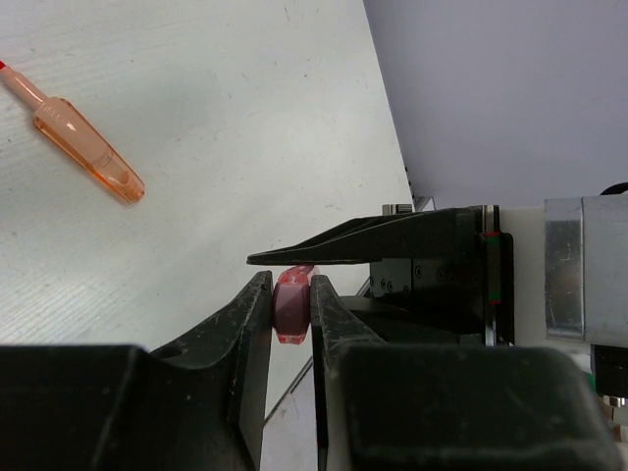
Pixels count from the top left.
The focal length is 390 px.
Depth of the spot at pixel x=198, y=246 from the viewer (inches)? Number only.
13.8
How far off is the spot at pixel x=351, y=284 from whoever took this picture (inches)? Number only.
21.7
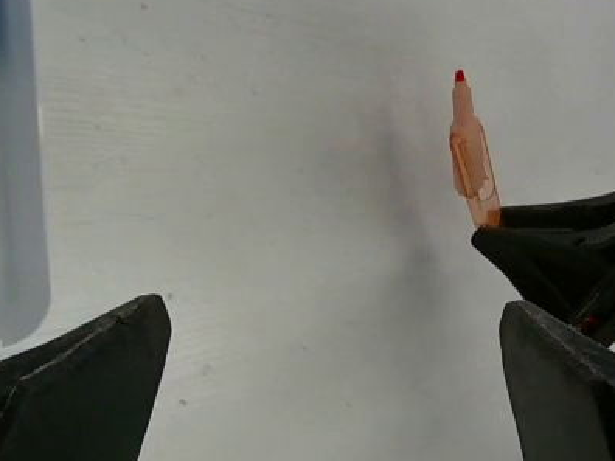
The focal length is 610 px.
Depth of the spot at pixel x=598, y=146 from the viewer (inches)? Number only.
23.6
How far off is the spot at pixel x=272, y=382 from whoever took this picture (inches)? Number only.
13.7
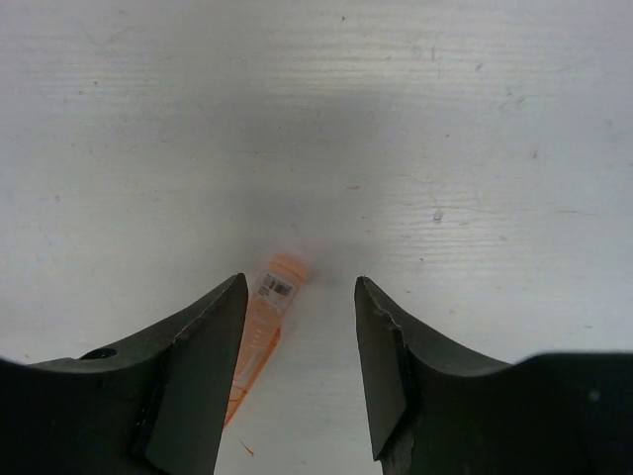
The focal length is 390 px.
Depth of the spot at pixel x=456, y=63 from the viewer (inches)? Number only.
6.1
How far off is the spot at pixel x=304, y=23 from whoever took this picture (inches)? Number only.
6.0
